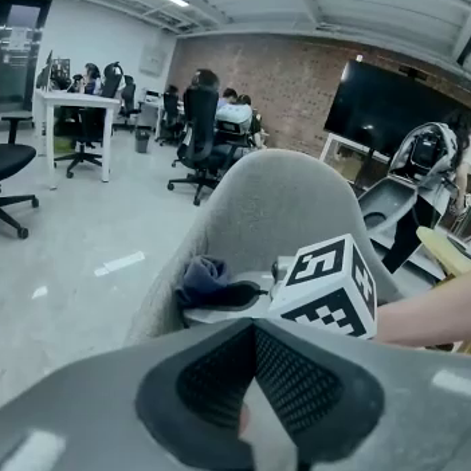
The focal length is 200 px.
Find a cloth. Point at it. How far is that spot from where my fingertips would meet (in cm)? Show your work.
Where the fingertips would meet: pixel (264, 311), depth ≈ 11.0 cm
Cloth: pixel (208, 277), depth ≈ 22.3 cm
Forward = object depth − fingertip depth = 22.3 − 11.0 = 11.3 cm
Right of the fingertips ≈ -5.6 cm
Down from the fingertips ≈ 1.4 cm
Straight-line distance = √(forward² + right² + down²) = √(11.3² + (-5.6)² + 1.4²) = 12.7 cm
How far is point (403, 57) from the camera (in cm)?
185.4
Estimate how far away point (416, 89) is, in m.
1.18
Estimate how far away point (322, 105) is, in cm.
262.0
